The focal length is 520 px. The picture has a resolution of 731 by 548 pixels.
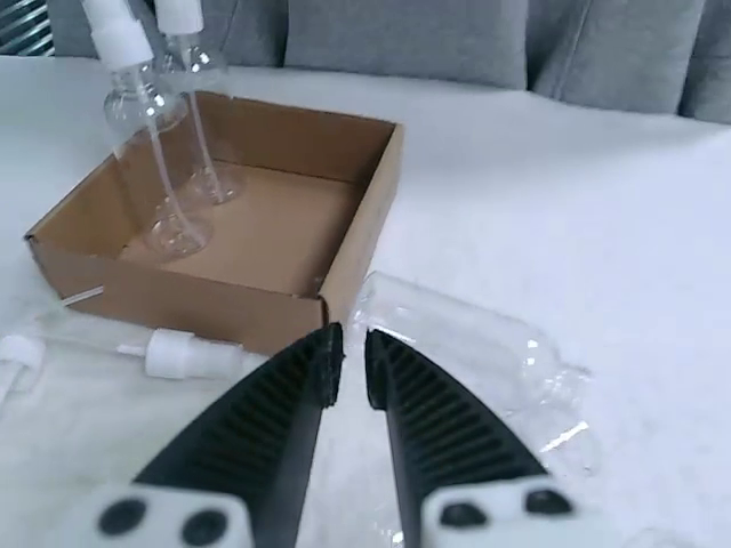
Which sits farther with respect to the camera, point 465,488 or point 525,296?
point 525,296

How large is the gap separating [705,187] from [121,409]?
406 mm

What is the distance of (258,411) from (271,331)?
0.150 metres

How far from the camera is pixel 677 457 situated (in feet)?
0.754

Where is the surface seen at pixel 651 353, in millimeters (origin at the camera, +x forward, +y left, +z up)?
(269, -151, -46)

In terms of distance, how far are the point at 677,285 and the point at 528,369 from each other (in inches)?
4.68

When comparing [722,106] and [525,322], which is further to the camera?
[722,106]

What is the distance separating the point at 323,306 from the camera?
0.229m

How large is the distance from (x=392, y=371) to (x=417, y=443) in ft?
0.089

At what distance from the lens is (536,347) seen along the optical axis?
10.61 inches

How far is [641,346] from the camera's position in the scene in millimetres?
272

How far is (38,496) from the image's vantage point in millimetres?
216

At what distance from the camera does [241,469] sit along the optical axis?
8.6 cm

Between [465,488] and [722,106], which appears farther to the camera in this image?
[722,106]

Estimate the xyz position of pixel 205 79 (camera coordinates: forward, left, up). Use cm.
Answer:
(30.7, 9.1, 11.0)

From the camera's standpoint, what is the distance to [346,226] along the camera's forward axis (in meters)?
0.340

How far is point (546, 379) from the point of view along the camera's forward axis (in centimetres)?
25.6
